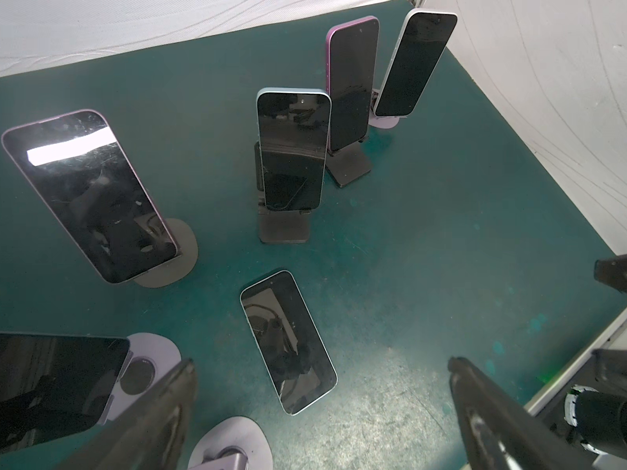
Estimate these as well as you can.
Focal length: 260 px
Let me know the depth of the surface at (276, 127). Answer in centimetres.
roughly 25.9 cm
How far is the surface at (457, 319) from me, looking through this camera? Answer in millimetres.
roughly 372 mm
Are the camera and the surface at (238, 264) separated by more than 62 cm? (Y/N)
N
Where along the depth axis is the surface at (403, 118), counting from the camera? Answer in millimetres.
roughly 478 mm
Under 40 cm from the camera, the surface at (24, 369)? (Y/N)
Y
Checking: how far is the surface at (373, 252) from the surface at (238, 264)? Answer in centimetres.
roughly 19.0 cm
